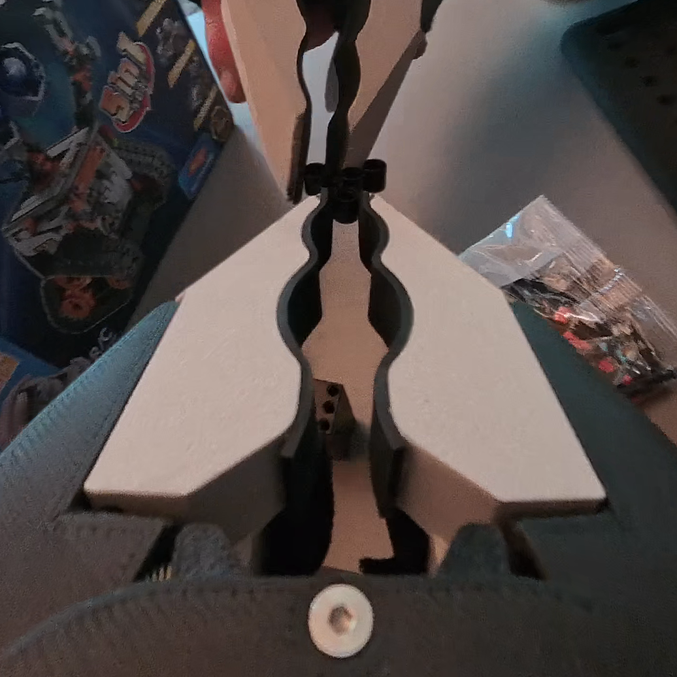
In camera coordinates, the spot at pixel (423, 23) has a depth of 16 cm.
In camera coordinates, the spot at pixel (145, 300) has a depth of 39 cm.
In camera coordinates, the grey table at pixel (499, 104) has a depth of 36 cm.
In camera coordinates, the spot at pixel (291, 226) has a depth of 11 cm.
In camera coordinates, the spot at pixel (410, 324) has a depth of 9 cm.
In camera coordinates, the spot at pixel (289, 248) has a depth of 11 cm.
